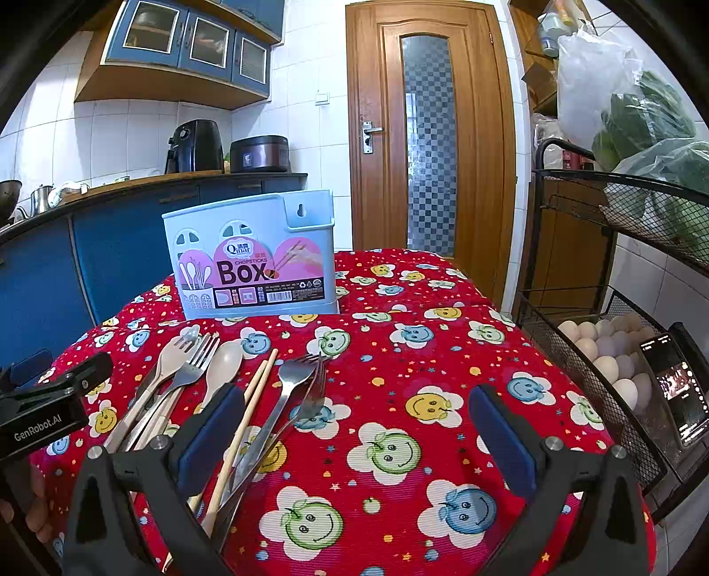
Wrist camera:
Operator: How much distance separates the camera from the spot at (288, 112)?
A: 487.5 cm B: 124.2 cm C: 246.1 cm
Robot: B
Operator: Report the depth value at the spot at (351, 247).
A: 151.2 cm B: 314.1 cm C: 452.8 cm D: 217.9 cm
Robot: A
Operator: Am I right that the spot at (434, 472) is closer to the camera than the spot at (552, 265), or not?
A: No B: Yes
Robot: B
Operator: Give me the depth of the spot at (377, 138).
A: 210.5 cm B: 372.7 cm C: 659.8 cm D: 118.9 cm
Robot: D
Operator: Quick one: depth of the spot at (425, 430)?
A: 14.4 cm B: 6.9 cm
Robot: A
